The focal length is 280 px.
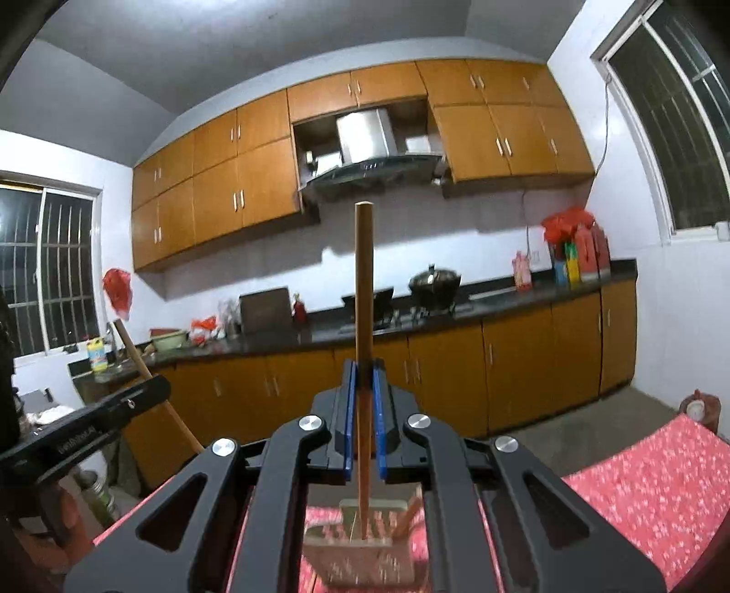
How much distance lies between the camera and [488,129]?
139.9 centimetres

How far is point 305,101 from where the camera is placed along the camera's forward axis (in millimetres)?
1516

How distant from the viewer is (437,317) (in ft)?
4.576

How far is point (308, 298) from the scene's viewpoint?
1.973 meters

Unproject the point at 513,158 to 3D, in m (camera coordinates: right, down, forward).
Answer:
(0.908, -0.837, 1.397)

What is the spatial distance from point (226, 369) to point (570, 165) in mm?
2524

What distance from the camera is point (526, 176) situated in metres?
1.433

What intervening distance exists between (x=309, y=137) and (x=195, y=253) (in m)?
1.217

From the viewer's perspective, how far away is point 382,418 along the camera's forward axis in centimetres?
8.2

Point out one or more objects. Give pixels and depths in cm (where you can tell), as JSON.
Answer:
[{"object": "lidded pot", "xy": [434, 282], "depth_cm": 150.4}, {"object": "small jar", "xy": [696, 408]}]

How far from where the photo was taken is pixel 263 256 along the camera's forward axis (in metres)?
2.008

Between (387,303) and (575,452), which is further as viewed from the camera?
(387,303)

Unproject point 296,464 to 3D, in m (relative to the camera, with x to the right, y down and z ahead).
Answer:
(-0.017, 0.042, 0.060)

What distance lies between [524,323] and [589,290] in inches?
18.83

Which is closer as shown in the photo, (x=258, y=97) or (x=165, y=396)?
(x=165, y=396)

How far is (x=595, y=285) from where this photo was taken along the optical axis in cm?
119.6

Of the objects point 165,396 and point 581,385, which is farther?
point 581,385

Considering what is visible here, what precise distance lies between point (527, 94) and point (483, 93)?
1.165 ft
